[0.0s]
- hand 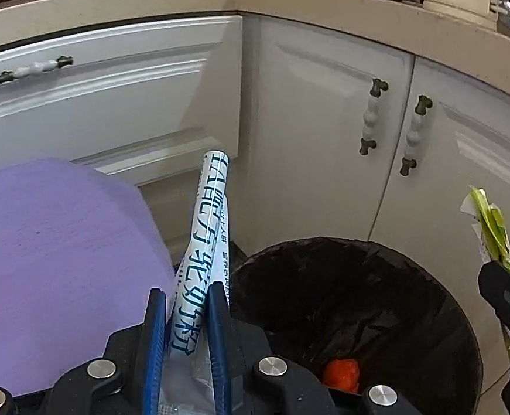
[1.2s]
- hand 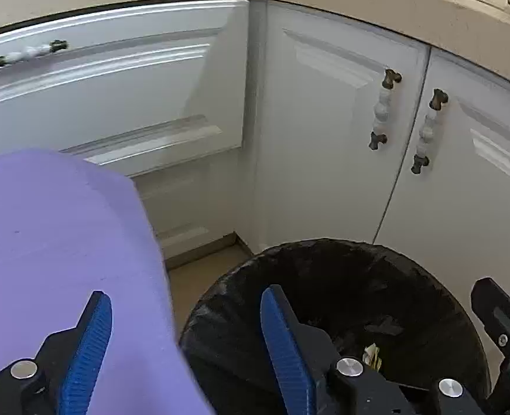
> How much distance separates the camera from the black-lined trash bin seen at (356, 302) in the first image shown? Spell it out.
Forty centimetres.
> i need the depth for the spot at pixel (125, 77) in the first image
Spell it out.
Fifty-five centimetres.
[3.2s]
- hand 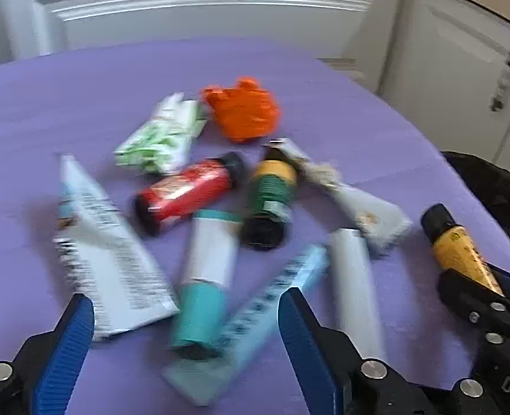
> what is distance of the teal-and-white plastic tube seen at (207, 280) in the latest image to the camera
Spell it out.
Fifteen centimetres.
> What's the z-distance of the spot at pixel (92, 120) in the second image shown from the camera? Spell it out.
Fifty-four centimetres.
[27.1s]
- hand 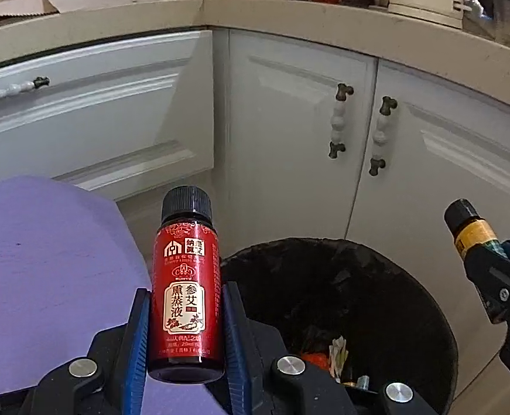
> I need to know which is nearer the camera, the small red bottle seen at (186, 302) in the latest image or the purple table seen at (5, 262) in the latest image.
The small red bottle.
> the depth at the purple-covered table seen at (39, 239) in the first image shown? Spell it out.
Twenty-four centimetres.
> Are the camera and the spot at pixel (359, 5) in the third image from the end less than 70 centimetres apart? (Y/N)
Y.
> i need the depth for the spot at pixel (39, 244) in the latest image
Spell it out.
Twenty-six centimetres.
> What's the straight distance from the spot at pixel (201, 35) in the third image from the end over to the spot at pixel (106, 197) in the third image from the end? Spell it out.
Forty-one centimetres.
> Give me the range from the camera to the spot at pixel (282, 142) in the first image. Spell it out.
Seventy-two centimetres.
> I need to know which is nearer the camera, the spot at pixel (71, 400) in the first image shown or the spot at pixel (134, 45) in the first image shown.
The spot at pixel (71, 400) in the first image shown.
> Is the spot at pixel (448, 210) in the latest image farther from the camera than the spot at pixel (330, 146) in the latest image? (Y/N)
N.
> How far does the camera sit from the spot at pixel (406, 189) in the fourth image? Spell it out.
Fifty centimetres.
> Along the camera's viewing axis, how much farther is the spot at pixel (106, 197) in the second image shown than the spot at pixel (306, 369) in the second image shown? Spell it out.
Twenty-one centimetres.
